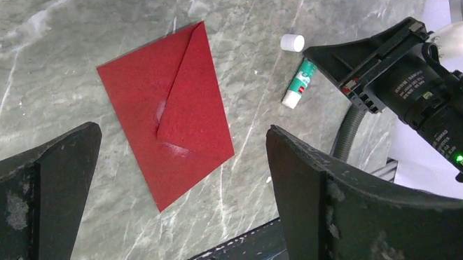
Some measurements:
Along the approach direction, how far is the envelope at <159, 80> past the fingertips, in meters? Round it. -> 0.10 meters
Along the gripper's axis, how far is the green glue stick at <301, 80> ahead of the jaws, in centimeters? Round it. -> 18 centimeters
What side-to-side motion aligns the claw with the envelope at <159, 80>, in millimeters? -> left by 27 millimeters
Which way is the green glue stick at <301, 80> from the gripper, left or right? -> right
